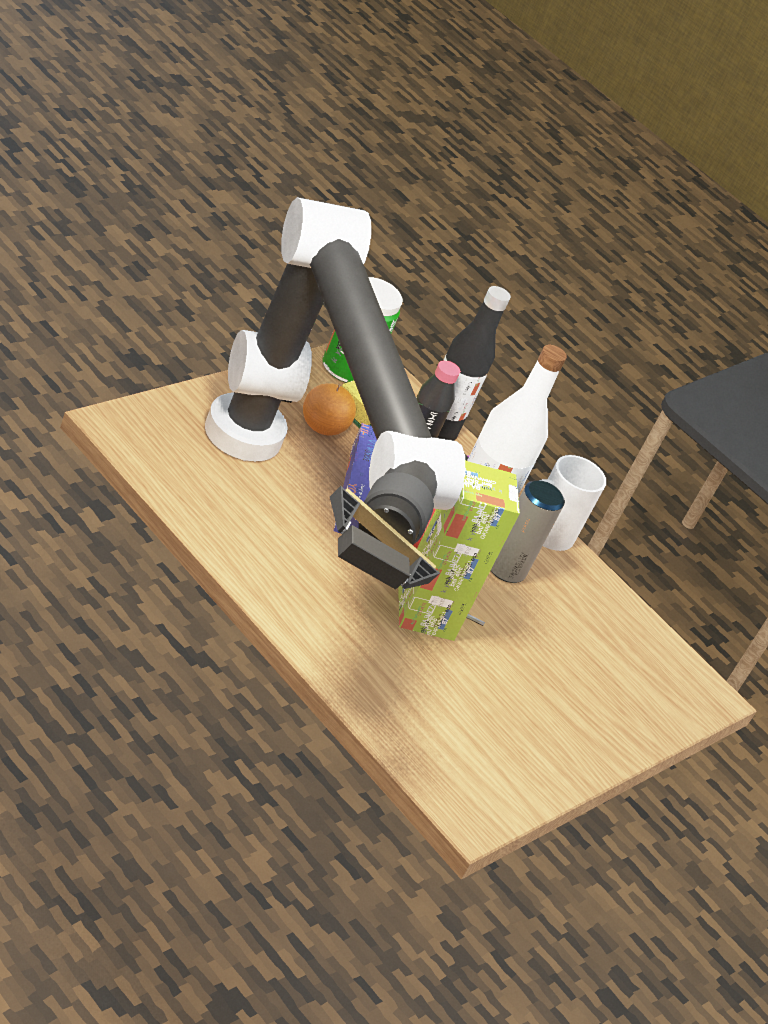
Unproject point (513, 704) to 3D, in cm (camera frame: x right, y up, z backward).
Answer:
(15.2, -22.5, -233.7)

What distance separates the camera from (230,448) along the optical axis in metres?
2.490

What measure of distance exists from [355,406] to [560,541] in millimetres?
318

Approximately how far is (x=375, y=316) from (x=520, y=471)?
12.04 inches

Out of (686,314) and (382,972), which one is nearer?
(382,972)

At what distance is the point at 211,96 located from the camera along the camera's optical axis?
485.4cm

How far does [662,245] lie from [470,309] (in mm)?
769

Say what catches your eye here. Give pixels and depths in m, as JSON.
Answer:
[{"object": "bottle", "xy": [473, 358], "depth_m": 2.586}, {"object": "can", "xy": [528, 530], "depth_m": 2.442}]

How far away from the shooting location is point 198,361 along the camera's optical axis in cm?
404.2

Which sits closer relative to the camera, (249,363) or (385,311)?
(249,363)

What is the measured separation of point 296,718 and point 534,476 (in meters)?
0.978

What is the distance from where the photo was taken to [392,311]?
2631mm

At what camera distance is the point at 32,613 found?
132.36 inches

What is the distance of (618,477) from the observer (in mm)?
4241

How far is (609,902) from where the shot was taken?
10.889 ft

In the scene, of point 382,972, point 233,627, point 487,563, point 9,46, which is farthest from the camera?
point 9,46

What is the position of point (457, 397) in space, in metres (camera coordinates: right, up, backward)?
(0.097, 0.151, -2.624)

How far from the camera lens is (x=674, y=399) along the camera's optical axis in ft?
12.016
